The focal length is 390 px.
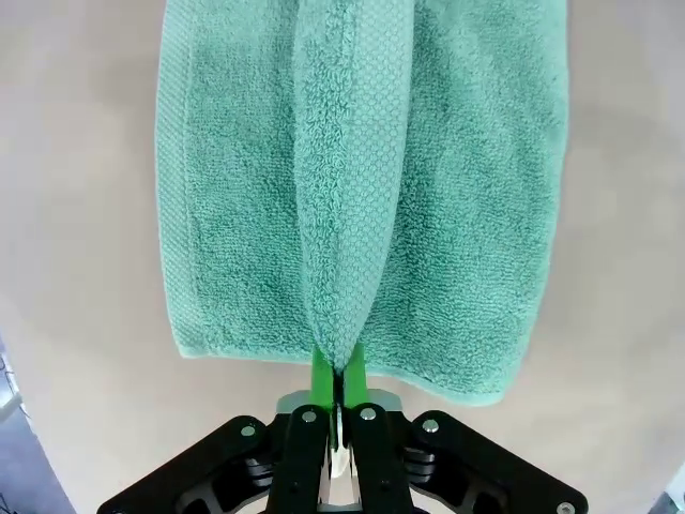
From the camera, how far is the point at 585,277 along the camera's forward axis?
0.175 metres

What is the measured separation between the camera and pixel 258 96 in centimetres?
15.0

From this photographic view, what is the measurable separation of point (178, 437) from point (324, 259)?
0.170 meters

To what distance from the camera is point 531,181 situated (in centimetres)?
15.1

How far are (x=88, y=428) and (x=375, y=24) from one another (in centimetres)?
29.6

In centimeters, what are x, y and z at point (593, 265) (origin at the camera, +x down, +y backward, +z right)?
(0.1, -17.3, 13.1)

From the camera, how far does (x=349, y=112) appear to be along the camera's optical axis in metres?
0.118

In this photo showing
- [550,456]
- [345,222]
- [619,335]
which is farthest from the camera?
[550,456]

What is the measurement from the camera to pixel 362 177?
12.5 cm

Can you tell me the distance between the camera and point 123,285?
0.183 meters

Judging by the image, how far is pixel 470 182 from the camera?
15.4 centimetres

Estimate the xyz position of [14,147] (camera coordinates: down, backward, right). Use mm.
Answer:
(-67, -159, -188)

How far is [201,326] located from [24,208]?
0.133m

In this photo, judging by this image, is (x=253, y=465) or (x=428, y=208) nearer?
(x=253, y=465)

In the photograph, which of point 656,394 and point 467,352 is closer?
point 467,352

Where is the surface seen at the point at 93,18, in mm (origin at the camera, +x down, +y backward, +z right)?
(-123, -138, -125)

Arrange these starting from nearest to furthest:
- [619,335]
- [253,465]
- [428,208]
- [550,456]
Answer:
[253,465] → [428,208] → [619,335] → [550,456]

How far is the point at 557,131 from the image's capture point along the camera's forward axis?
145mm

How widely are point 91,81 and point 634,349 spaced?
0.339 metres

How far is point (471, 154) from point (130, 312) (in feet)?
0.610

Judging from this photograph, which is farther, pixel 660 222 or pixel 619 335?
pixel 619 335

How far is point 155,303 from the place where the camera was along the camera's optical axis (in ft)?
0.608

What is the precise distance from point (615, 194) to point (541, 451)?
168 mm
